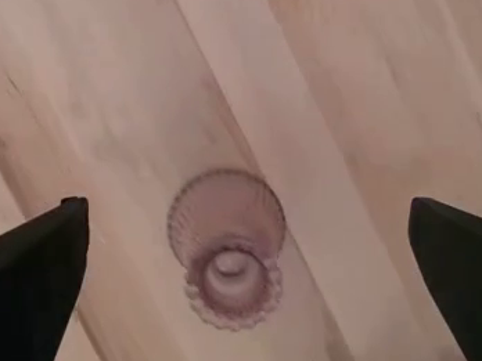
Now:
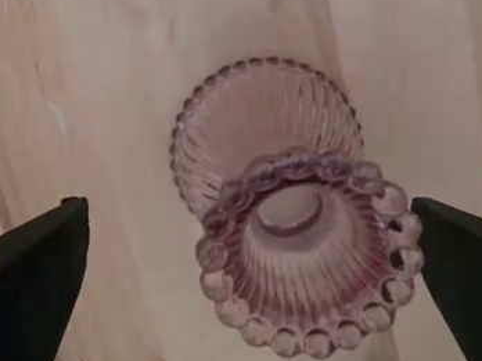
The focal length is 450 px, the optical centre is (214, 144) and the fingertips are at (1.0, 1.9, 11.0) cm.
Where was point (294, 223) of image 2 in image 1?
[235, 269]
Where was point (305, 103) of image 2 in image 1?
[241, 194]
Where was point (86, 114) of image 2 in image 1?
[114, 227]
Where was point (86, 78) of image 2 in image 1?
[110, 206]
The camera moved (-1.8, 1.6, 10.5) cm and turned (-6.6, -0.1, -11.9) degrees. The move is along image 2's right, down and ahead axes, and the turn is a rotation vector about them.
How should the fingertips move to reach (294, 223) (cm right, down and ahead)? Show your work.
In image 1: (235, 269)
Lens distortion: small
With the camera's turn undone = (235, 269) rotated by (6.6, 0.1, 11.9) degrees = (215, 217)
Disparity in x = 215 - 294 = -79 px
Pixels from centre = 215 - 214 = 1 px
Depth = (focal length × move right - pixels from centre × move ahead) / disparity = (450 × (-1.8) - 1 × 10.5) / (-79) = (-810 - 10.5) / (-79) = -820.5 / (-79) = 10.4 cm
Right of the camera = (x - centre x) × depth / focal length = (294 - 214) × 10.4 / 450 = 1.8 cm
Down from the camera = (y - centre y) × depth / focal length = (223 - 144) × 10.4 / 450 = 1.8 cm
Offset = (right, down, depth) - fingertips = (1.8, 1.8, 10.4) - (1.0, 1.9, 11.0) = (0.8, -0.1, -0.6) cm
If I closed now, would that point be between the fingertips? yes
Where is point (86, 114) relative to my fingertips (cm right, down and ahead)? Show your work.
In image 1: (114, 227)
Lens distortion: small
With the camera's turn undone = (114, 227) rotated by (6.6, 0.1, 11.9) degrees = (107, 153)
Disparity in y = 153 - 114 = 39 px
Pixels from centre = 153 - 144 = 9 px
Depth = (focal length × move down - pixels from centre × move ahead) / disparity = (450 × 1.6 - 9 × 10.5) / 39 = (720 - 94.5) / 39 = 625.5 / 39 = 16.0 cm
Right of the camera = (x - centre x) × depth / focal length = (86 - 214) × 16.0 / 450 = -4.6 cm
Down from the camera = (y - centre y) × depth / focal length = (114 - 144) × 16.0 / 450 = -1.1 cm
Offset = (right, down, depth) - fingertips = (-4.6, -1.1, 16.0) - (1.0, 1.9, 11.0) = (-5.6, -3.0, 5.0) cm
If I closed now, would that point be between the fingertips? no
